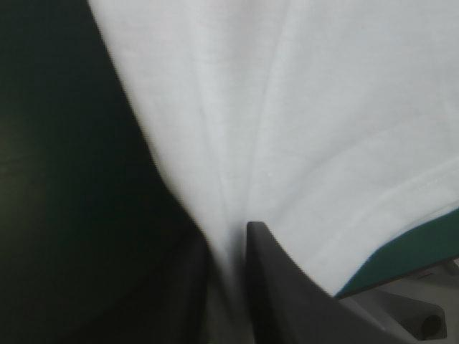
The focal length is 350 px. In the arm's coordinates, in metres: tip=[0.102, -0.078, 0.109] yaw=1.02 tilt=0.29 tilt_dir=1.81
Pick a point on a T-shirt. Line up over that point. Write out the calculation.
T-shirt: at (301, 107)
Going straight down, the gripper lands at: (231, 247)
Gap right in the image ≈ 0.041 m
Gap up in the image ≈ 0.045 m
Image right, in the arm's axes = (cos(yaw), sin(yaw)) = (cos(1.02), sin(1.02)) = (0.523, 0.852)
Image up, in the arm's axes = (-sin(yaw), cos(yaw)) = (-0.852, 0.523)
Move = gap right × image right + gap up × image up = 0.041 × (0.523, 0.852) + 0.045 × (-0.852, 0.523) = (-0.017, 0.058) m
New position = tip + move = (0.102, -0.078) + (-0.017, 0.058) = (0.085, -0.020) m
Length of the move = √((-0.017)² + 0.058²) = 0.060 m
Lined up before moving (within 0.02 m)? 0.060 ≥ 0.02, so no
